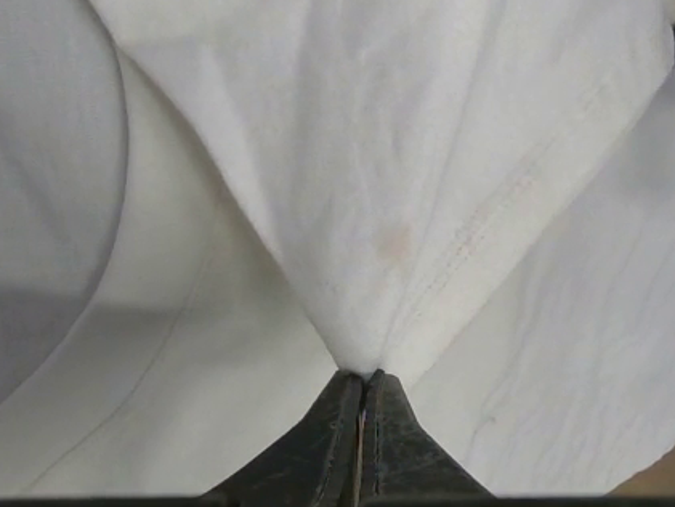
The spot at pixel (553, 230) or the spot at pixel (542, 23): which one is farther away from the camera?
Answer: spot at pixel (553, 230)
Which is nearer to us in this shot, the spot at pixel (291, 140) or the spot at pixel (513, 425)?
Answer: spot at pixel (291, 140)
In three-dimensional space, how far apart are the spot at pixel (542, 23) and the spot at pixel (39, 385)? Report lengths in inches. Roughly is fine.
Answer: 7
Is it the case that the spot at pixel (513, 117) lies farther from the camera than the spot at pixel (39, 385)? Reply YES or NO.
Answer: YES
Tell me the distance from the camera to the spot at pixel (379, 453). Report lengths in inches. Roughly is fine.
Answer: 4
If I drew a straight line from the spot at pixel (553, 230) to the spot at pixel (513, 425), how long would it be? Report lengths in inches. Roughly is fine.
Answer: 4
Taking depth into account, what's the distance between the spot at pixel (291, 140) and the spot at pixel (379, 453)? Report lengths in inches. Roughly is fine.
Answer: 3
